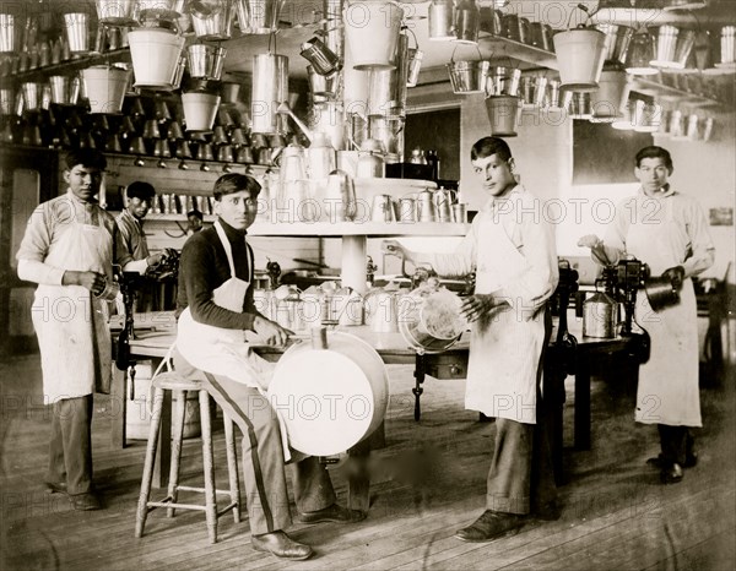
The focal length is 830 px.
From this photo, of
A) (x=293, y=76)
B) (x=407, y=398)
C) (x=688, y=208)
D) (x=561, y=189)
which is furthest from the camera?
(x=293, y=76)

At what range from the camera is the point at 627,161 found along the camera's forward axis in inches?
344

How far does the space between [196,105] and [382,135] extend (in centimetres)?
115

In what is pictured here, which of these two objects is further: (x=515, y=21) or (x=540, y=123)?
(x=540, y=123)

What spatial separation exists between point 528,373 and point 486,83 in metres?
2.06

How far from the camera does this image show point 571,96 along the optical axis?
4.90 m

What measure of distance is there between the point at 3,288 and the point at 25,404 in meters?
0.85

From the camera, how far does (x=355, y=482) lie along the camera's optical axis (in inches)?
144

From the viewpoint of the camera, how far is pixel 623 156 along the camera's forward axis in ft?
28.8

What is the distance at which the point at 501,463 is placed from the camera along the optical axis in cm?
348

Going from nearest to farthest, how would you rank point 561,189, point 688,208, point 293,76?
point 688,208 → point 561,189 → point 293,76

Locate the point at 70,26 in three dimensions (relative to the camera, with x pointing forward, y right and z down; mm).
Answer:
(3791, -1363, -1189)

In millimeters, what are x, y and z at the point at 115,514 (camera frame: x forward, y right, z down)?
(3605, -1099, 997)

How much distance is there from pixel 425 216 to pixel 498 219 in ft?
3.00

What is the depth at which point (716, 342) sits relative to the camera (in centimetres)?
534

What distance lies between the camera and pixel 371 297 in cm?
406

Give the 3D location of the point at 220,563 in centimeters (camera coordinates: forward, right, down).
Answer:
(310, -55, 104)

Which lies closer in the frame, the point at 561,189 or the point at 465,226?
the point at 465,226

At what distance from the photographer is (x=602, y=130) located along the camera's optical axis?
906 cm

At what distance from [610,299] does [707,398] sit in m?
2.10

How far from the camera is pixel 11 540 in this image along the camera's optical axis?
10.7 feet

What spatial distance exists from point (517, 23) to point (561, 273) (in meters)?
1.68

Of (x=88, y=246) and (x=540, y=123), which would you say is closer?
(x=88, y=246)
